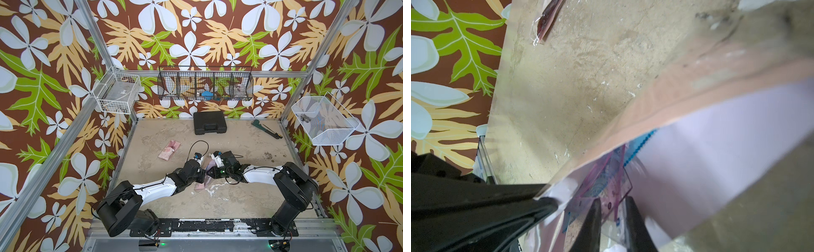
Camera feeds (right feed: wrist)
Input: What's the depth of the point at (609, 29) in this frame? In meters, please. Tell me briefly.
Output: 0.160 meters.
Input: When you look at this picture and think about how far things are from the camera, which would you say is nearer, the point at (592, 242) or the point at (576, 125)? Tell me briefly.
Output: The point at (592, 242), I think.
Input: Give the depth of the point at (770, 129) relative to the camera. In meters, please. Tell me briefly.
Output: The point at (770, 129) sits about 0.076 meters away.
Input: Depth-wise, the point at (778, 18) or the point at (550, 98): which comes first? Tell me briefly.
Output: The point at (778, 18) is in front.
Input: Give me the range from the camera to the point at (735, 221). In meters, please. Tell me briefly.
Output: Roughly 0.084 meters.
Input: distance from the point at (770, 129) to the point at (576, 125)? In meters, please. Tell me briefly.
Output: About 0.169 meters.
